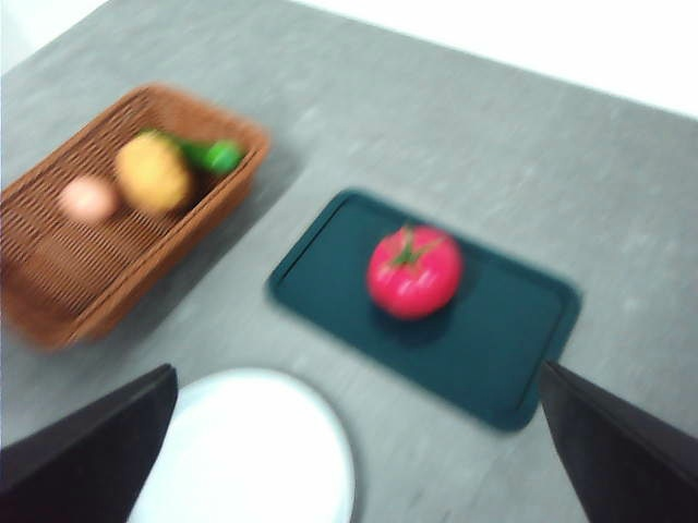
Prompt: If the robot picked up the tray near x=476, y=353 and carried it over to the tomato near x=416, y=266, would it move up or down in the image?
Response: up

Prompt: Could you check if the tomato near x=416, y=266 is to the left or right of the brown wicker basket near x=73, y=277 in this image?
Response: right

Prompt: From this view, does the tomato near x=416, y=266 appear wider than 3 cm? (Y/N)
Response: Y

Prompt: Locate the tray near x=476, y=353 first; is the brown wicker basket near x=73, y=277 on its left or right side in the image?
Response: left

